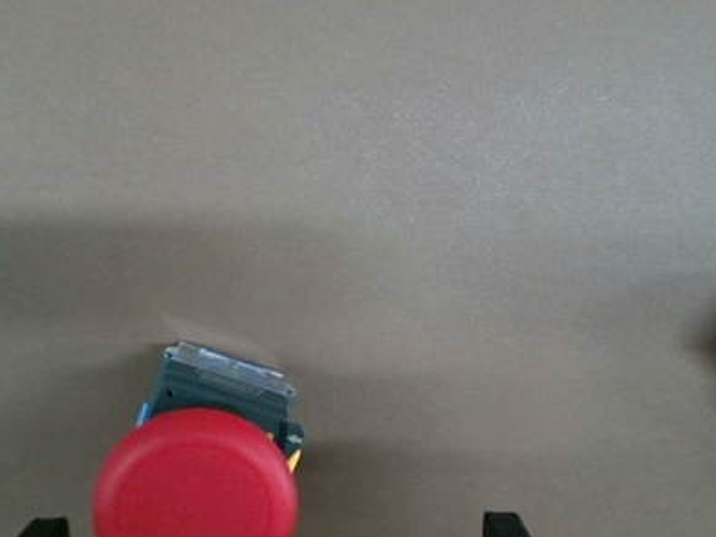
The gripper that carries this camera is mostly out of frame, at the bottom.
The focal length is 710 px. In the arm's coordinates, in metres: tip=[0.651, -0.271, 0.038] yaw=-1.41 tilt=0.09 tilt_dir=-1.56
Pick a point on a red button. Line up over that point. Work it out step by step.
Red button: at (195, 504)
Spot straight below the gripper: (275, 458)
Gap right in the image ~ -0.016 m
Gap up in the image ~ 0.022 m (measured parallel to the ground, though from here the point appears below the landing spot)
Image right, in the arm's axes = (cos(yaw), sin(yaw)) = (cos(-1.41), sin(-1.41)) = (0.160, -0.987)
Image up, in the arm's axes = (-sin(yaw), cos(yaw)) = (0.987, 0.160)
Move = gap right * image right + gap up * image up = -0.016 * (0.160, -0.987) + 0.022 * (0.987, 0.160) = (0.019, 0.019) m
Target = tip + move = (0.651, -0.271) + (0.019, 0.019) = (0.670, -0.252) m
Distance to move = sqrt(0.019**2 + 0.019**2) = 0.027 m
Lined up already (within 0.02 m)? 0.027 >= 0.02, so no
